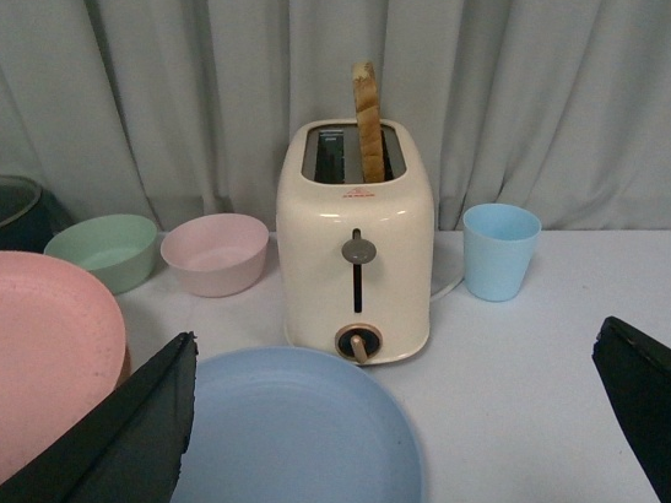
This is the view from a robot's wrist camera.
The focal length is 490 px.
Looking down the gripper's axis, the fingertips are behind the light blue cup by 0.319 m.
Reaching the blue plate seen at x=292, y=433 means the fingers travel 0.042 m to the left, 0.255 m down and 0.167 m forward.
The gap between the jaw tips and the pink plate seen at x=16, y=368 is about 0.407 m.
Relative to the gripper, the light blue cup is on the right.
